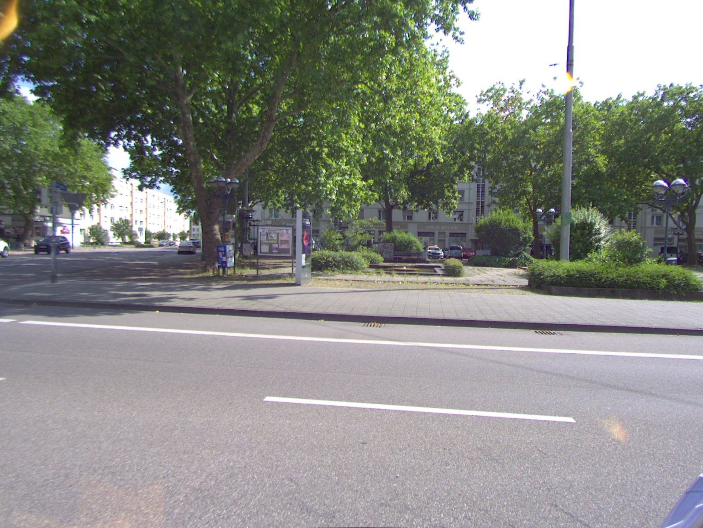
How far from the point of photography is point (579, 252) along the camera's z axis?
1971 centimetres

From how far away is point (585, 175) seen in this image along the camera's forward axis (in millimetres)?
36476

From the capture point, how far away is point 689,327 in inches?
337

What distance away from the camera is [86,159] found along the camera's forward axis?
167 ft

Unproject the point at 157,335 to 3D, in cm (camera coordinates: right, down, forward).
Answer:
(-326, 116, 746)

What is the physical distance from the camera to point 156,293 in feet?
39.7

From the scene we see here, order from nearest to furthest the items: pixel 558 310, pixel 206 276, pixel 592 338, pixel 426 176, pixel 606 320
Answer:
pixel 592 338
pixel 606 320
pixel 558 310
pixel 206 276
pixel 426 176

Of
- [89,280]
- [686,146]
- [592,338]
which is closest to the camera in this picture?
[592,338]

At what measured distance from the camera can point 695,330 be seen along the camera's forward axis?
28.0ft

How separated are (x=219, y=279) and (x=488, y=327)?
1042cm

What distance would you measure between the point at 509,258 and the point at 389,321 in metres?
21.7

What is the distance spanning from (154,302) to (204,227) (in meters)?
9.41

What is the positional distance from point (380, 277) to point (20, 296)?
37.4 ft

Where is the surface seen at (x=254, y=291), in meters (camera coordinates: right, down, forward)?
(-2.81, 0.76, 12.75)

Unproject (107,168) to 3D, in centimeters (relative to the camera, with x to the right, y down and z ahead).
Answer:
(-3215, -1214, 5836)

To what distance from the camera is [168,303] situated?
10503 millimetres

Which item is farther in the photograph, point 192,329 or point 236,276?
point 236,276

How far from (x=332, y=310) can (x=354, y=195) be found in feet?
55.7

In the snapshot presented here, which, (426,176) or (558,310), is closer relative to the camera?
(558,310)

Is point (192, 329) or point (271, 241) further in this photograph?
point (271, 241)

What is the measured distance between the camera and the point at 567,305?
11.0 meters

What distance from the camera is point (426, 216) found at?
65887 millimetres

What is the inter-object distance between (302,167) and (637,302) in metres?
18.2
